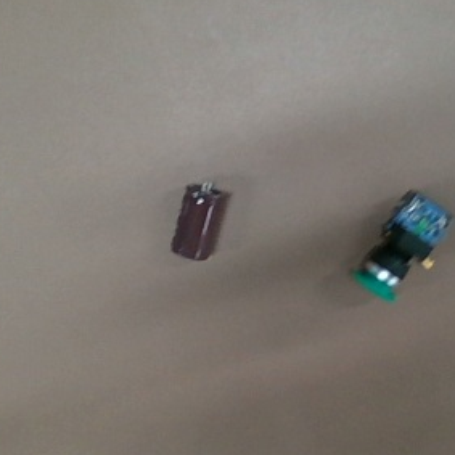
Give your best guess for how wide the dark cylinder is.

About 1.3 inches.

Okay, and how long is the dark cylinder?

About 2.2 inches.

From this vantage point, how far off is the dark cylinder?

About 17.7 inches.

